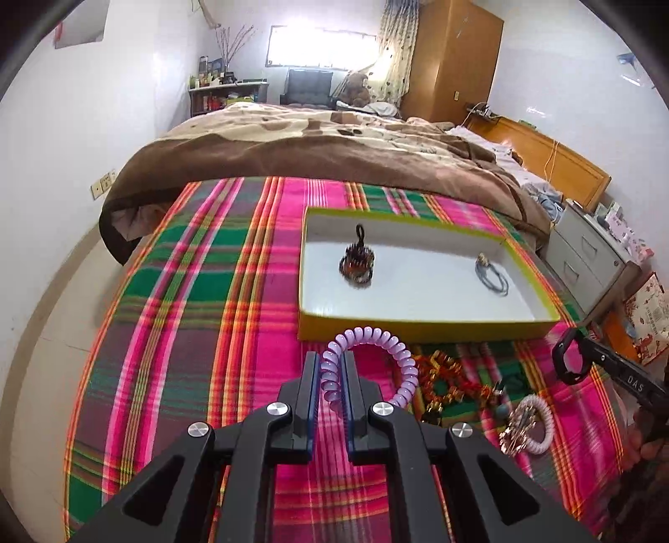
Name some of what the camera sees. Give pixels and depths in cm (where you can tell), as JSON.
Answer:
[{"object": "plaid cloth", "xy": [209, 292], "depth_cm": 20.8}, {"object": "lilac spiral hair tie", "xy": [389, 355]}, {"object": "brown blanket", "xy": [334, 154], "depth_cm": 69.8}, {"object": "clip", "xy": [529, 424], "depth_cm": 14.2}, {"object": "charm", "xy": [482, 259], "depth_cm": 28.1}, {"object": "yellow-rimmed white tray", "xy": [418, 323], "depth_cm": 17.3}]

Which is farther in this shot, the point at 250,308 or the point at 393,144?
the point at 393,144

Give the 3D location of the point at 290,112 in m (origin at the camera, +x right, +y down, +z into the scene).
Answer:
(-0.227, -0.991, 1.157)

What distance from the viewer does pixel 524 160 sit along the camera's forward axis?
4.007ft

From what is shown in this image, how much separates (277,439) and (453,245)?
31.3 centimetres

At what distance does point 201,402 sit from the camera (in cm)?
14.3

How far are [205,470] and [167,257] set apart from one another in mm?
240

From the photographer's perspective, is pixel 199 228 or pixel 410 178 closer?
pixel 199 228

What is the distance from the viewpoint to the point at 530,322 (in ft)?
0.624

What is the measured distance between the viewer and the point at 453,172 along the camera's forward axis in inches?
32.69

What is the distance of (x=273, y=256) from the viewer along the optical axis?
0.253 metres

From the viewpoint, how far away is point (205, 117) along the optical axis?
2.621 feet

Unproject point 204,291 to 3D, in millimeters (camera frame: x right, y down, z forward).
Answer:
(-112, -1, 208)

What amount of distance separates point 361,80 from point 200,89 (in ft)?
5.226

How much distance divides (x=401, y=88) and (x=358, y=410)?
305.4cm

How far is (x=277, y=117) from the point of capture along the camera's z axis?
1.009 metres

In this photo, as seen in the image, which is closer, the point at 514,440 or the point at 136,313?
the point at 514,440

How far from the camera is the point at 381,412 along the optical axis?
2.88 inches
